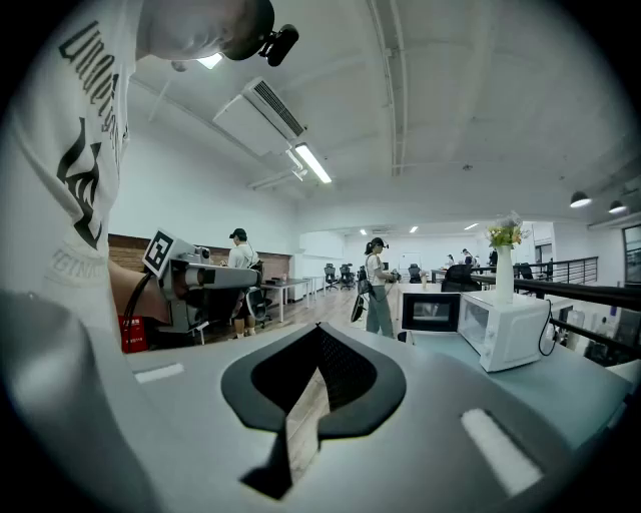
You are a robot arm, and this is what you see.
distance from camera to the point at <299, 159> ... 2.6 metres
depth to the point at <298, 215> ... 4.5 metres
